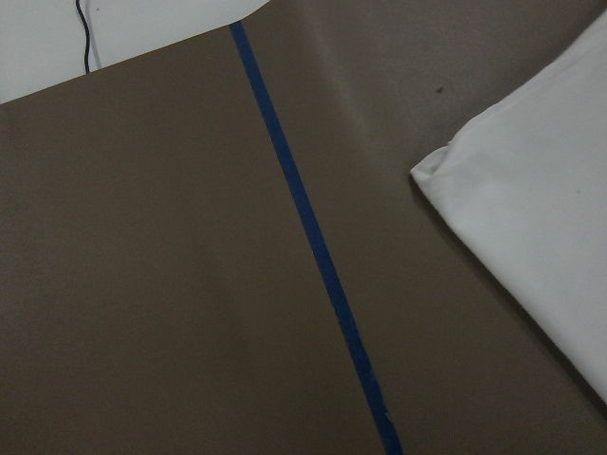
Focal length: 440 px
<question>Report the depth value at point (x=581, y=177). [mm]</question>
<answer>around 298 millimeters</answer>
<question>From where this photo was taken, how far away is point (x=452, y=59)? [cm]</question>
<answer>around 33.0 centimeters</answer>
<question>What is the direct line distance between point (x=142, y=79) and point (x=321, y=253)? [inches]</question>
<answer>around 7.8 inches</answer>
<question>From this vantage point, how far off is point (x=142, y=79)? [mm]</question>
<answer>around 347 millimeters</answer>
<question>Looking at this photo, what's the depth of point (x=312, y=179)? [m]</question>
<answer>around 0.314 meters</answer>
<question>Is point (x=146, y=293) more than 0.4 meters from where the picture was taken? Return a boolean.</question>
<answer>false</answer>
